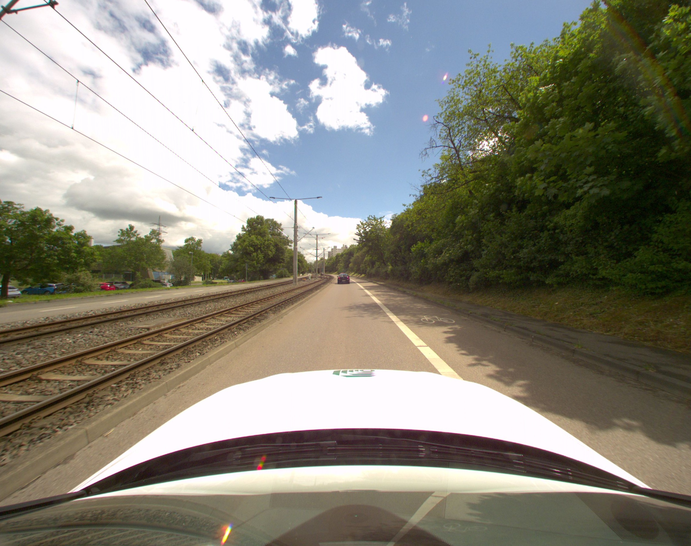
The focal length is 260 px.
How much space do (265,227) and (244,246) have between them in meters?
6.94

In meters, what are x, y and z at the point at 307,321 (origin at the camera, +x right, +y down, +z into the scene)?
(-1.37, 1.58, 8.25)

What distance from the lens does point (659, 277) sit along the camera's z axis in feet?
18.7

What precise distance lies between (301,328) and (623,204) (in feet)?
29.7

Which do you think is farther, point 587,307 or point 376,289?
point 376,289

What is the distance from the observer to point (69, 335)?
636 cm

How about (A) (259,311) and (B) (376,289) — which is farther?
(B) (376,289)

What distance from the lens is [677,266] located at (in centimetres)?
520

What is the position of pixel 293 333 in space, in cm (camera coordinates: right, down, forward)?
(-146, 158, 664)

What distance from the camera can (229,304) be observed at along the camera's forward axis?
12.6 metres

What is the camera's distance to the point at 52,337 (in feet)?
20.1

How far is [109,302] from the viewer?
49.9ft

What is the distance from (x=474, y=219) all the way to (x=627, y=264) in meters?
6.38

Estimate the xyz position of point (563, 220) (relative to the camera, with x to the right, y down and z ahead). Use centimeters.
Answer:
(602, -142, 732)

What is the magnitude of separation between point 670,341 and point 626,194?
403 cm

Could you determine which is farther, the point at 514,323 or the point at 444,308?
the point at 444,308

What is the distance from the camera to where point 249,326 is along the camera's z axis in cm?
767

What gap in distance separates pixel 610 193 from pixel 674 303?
2.54m

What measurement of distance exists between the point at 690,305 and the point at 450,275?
8.81 metres

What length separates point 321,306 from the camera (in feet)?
39.6

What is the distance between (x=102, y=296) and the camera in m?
19.5

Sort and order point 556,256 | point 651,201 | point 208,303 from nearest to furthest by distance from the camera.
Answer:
1. point 651,201
2. point 556,256
3. point 208,303

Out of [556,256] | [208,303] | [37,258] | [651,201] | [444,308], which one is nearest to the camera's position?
[651,201]
